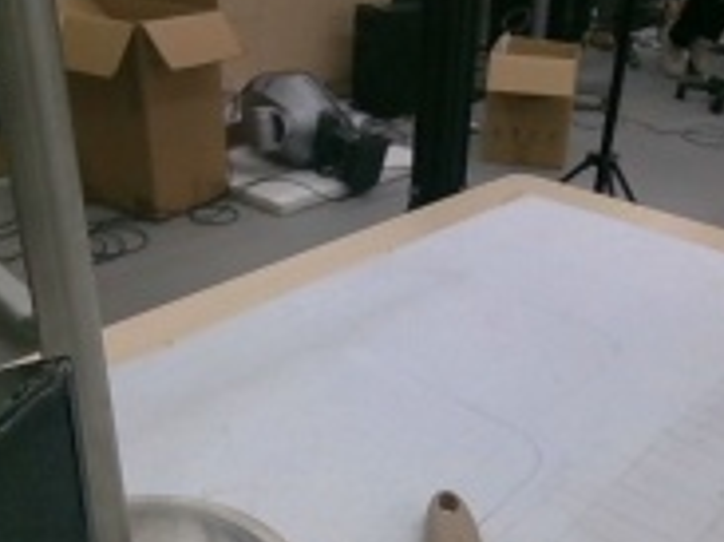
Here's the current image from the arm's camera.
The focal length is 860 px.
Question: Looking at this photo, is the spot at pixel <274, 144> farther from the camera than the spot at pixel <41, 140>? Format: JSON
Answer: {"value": true}

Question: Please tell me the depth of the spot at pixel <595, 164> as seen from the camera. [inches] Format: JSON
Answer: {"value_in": 75.1}

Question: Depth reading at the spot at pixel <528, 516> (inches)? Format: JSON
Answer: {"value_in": 15.0}

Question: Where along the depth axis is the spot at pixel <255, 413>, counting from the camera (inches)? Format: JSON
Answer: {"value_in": 17.9}

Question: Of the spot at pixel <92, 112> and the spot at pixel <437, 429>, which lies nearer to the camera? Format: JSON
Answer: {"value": "spot at pixel <437, 429>"}

